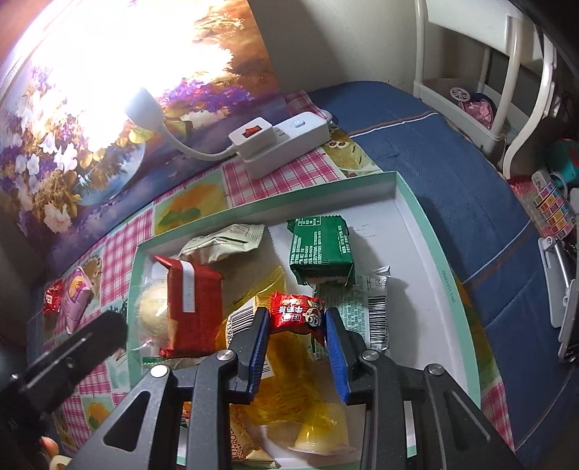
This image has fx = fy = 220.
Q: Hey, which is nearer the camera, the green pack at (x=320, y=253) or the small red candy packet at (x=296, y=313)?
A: The small red candy packet
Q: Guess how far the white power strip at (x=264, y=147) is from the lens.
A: About 23.2 cm
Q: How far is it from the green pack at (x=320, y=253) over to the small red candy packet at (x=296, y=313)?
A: About 4.6 cm
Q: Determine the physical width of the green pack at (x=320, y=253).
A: About 3.9 cm
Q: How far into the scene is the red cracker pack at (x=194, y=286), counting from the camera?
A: About 14.3 cm
